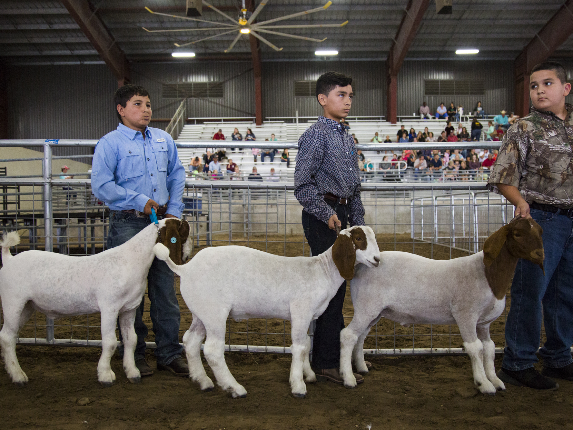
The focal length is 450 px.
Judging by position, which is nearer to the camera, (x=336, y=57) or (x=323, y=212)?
(x=323, y=212)

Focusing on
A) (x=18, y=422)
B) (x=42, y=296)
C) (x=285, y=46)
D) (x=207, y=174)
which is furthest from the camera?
(x=285, y=46)

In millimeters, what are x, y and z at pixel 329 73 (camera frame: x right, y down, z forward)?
(306, -1016, 3215)

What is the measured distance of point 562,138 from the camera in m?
2.92

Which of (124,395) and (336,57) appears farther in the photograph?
(336,57)

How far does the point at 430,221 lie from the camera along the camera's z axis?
1244 cm

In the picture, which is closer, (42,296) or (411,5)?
(42,296)

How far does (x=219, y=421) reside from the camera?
2.51 metres

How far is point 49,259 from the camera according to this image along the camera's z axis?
3074mm

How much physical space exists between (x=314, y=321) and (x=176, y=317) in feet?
3.41

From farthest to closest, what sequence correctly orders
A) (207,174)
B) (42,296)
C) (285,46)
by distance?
(285,46) > (207,174) > (42,296)

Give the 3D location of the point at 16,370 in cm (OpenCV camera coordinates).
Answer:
(-181, 104, 307)

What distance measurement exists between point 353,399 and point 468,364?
1.16 meters

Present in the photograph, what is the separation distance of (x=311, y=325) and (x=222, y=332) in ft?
2.89

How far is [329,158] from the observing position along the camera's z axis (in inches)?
122

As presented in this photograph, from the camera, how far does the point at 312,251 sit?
3.27 metres

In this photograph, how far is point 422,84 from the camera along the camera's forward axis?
26599mm

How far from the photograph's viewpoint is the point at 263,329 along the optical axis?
4.65 m

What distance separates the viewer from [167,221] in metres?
3.06

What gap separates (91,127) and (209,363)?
87.7 feet

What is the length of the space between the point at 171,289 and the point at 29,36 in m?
24.9

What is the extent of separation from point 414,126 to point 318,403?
24.0 meters

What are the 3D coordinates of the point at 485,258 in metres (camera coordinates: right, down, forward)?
(1.22, 0.27, 2.72)
